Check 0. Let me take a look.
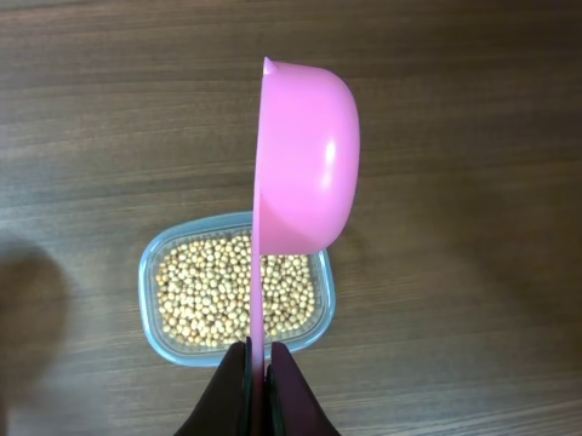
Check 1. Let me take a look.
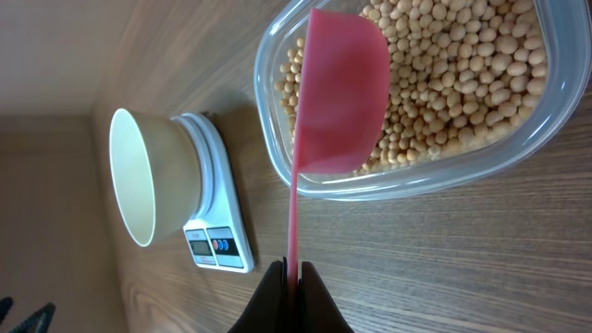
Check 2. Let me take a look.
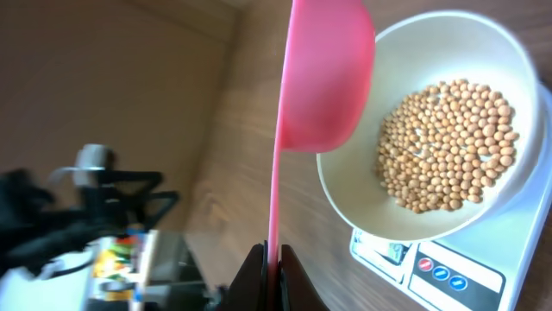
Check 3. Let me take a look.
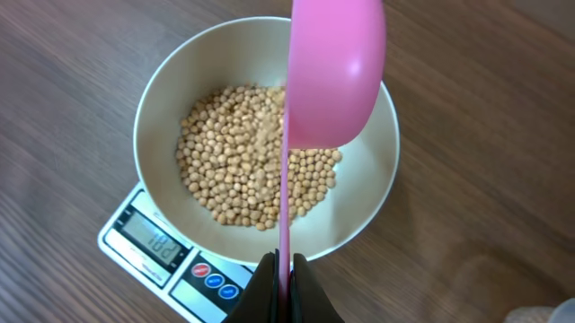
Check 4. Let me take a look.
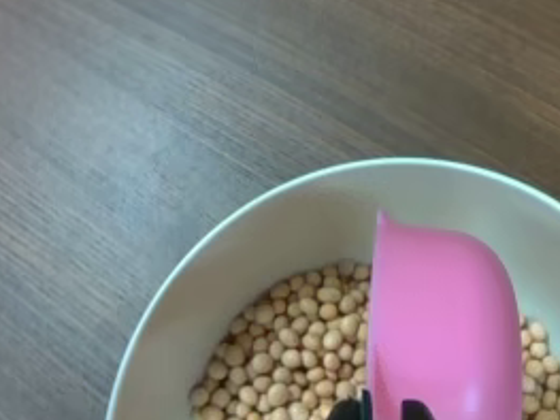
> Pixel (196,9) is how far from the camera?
38.6 cm.
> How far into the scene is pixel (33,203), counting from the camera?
35.8 cm.
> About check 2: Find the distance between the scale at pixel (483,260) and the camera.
21.3 cm.
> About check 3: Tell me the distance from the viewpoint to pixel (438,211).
28.3 cm.
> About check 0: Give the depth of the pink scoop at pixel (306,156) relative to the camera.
11.3 cm.
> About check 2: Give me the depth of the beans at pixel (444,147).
22.6 cm.
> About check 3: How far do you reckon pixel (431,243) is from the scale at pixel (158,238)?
24.8 cm.
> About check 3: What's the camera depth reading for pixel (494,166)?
29.9 cm.
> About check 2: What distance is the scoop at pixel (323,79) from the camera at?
10.9 cm.
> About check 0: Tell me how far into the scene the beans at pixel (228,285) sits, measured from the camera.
34.2 cm.
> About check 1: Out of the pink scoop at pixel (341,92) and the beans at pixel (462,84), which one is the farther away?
The beans.
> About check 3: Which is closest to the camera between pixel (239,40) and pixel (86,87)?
Pixel (239,40).
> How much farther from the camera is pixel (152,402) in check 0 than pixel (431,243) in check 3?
8.9 cm.
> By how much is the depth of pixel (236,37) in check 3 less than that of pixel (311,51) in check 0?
24.3 cm.
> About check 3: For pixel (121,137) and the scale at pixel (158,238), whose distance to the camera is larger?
Pixel (121,137).
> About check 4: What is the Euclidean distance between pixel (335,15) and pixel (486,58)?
8.5 cm.
